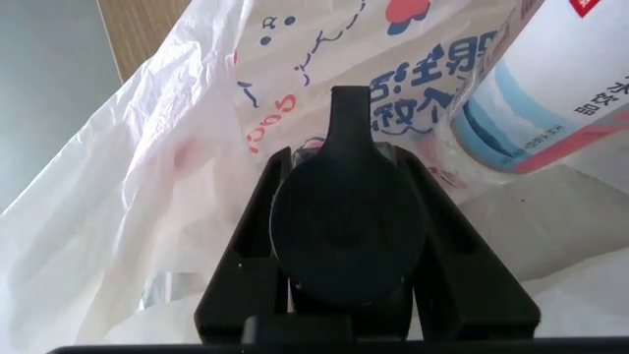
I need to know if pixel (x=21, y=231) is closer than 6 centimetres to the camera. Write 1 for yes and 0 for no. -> 0
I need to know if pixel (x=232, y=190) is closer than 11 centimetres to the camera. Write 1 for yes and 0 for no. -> 0
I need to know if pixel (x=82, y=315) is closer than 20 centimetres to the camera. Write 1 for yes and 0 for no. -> 1
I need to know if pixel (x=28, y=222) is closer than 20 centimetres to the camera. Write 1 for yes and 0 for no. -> 1
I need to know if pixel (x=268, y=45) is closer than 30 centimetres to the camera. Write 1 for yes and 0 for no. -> 1
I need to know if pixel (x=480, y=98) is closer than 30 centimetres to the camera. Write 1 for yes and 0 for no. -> 1
